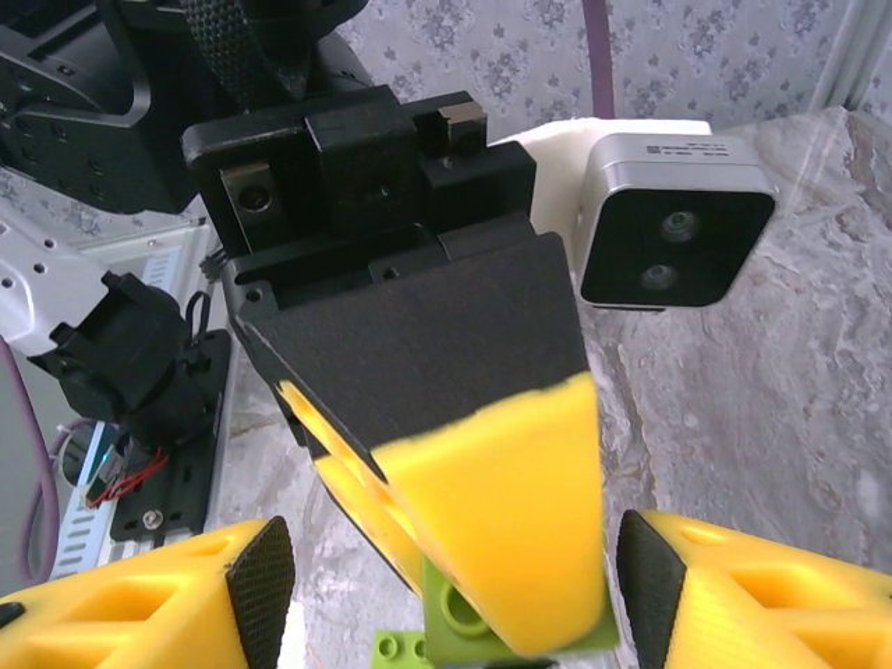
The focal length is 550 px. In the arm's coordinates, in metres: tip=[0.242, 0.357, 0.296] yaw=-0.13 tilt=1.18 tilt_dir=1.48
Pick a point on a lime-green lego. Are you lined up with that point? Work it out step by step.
Lime-green lego: at (460, 640)
Where the gripper would land if lowered straight down: (454, 541)
Gap right in the picture ≈ 0.000 m
Gap up in the picture ≈ -0.013 m
Picture right, in the arm's axes = (cos(yaw), sin(yaw)) = (cos(-0.13), sin(-0.13)) = (0.992, -0.130)
Picture up, in the arm's axes = (-sin(yaw), cos(yaw)) = (0.130, 0.992)
Move = gap right × picture right + gap up × picture up = 0.000 × (0.992, -0.130) + (-0.013) × (0.130, 0.992) = (-0.002, -0.013) m
Goal = tip + move = (0.242, 0.357) + (-0.002, -0.013) = (0.240, 0.344) m
Length of the move = √((-0.002)² + (-0.013)²) = 0.013 m
Lined up (within 0.02 m)? 0.013 < 0.02, so yes
